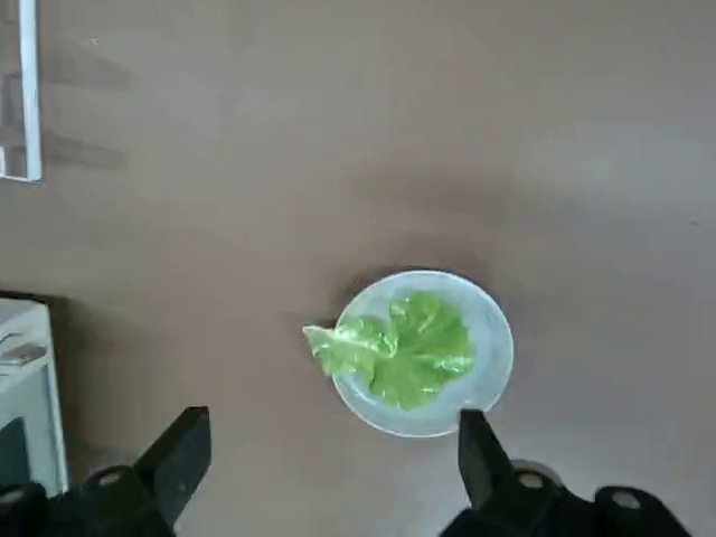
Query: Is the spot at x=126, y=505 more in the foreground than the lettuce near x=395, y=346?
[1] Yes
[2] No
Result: 1
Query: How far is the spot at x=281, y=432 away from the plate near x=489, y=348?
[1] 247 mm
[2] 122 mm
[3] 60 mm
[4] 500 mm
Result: 1
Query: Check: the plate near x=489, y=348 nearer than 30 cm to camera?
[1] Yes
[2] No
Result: 2
